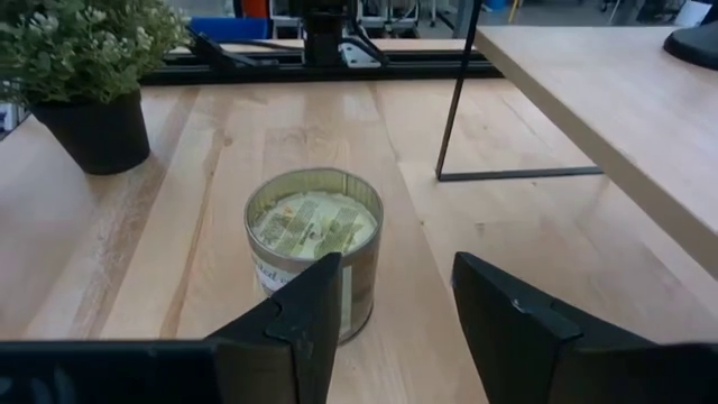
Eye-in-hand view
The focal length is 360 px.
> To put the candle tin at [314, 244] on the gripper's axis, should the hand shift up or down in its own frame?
down
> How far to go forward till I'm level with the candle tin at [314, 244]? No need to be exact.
0.09 m
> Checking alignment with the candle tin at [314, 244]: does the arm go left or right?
left
